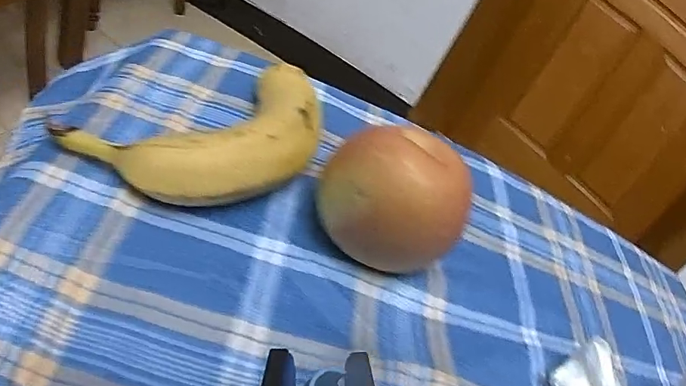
Operator: Suppose the image were accidentally flipped horizontally. Would the banana then show up to the left or right of the round orange-brown fruit @ (x=395, y=193)? Return JSON.
Robot: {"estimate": "right"}
Operator: Which has fewer pixel columns between it and the image's left edge: the round orange-brown fruit @ (x=395, y=193) or the banana? Return JSON.
Robot: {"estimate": "the banana"}
